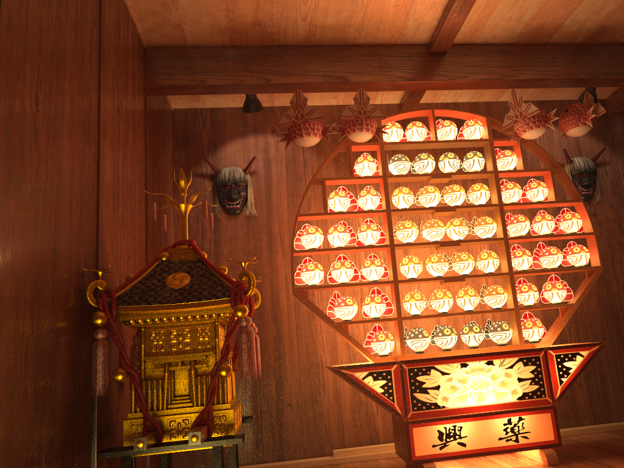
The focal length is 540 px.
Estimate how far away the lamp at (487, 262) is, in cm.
337.5
